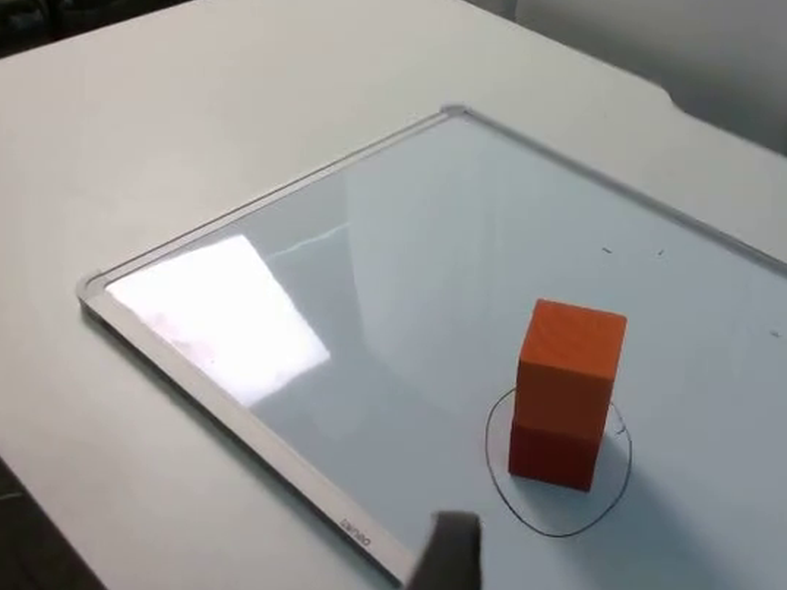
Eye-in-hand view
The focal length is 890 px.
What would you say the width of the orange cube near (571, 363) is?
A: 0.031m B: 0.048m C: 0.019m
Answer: B
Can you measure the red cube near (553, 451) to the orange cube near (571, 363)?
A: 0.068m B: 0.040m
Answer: A
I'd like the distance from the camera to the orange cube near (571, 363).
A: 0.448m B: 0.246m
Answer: A
